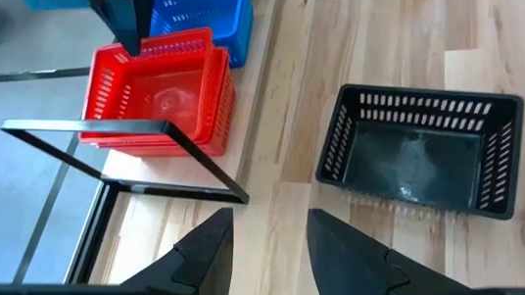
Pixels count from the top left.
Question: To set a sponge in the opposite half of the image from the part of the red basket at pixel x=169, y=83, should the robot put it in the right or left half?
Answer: Right.

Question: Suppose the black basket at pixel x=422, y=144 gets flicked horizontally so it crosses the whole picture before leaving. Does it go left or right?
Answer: Left.

